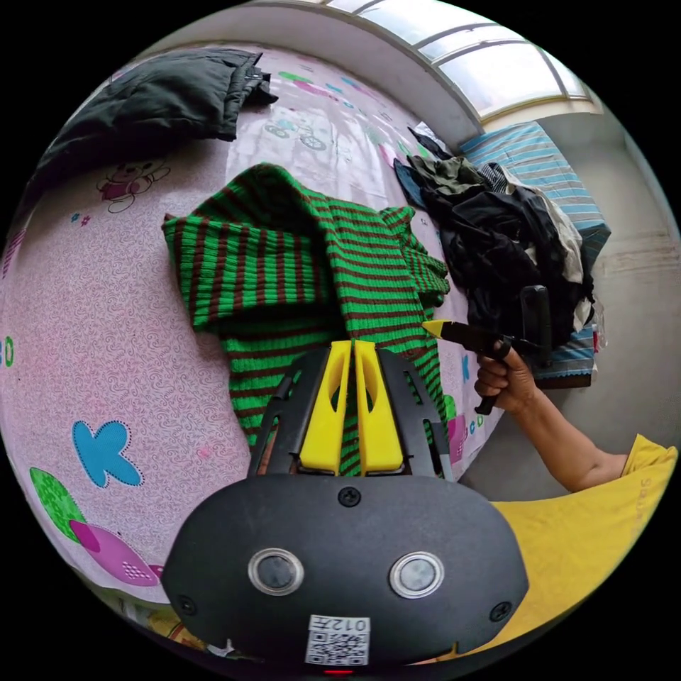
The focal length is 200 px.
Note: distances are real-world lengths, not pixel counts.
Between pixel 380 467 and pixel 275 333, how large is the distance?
18.6 cm

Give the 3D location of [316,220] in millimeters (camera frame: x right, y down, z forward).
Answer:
(-32, -143, 203)

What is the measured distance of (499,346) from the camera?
0.650 ft

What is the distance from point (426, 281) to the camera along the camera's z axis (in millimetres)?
348

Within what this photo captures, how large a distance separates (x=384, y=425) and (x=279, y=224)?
0.831ft

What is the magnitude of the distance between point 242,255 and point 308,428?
0.185 metres

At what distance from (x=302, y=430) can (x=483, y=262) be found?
69.8cm

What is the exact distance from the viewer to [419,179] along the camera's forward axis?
481mm

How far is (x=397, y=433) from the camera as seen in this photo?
0.072 metres

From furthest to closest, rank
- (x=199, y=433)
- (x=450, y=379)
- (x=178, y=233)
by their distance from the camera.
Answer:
(x=450, y=379), (x=199, y=433), (x=178, y=233)

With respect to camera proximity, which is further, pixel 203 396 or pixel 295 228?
pixel 295 228

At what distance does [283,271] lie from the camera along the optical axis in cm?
20.5

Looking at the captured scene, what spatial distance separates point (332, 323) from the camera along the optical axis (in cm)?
25.7

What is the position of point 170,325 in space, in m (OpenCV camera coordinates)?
(-0.176, -0.021, 0.157)

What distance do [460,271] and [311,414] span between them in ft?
2.045

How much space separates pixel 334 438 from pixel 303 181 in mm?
369

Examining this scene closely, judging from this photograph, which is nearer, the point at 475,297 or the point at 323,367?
the point at 323,367

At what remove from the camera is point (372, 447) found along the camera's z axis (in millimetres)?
66

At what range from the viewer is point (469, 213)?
514 mm

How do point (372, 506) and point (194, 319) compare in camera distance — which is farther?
point (194, 319)

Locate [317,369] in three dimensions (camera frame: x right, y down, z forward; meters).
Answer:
(-0.013, 0.012, 0.098)

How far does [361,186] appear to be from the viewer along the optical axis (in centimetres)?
34.0

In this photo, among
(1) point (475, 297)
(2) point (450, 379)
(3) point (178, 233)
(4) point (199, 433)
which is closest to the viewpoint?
(3) point (178, 233)
